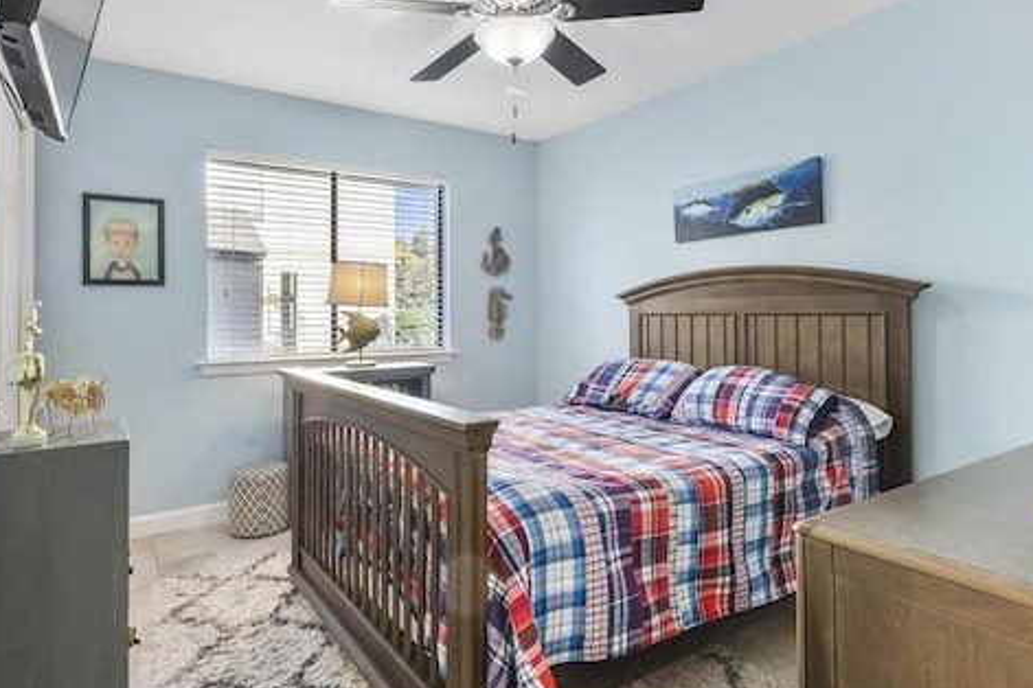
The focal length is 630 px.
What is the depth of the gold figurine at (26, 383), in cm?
145.1
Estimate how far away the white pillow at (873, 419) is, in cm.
266.4
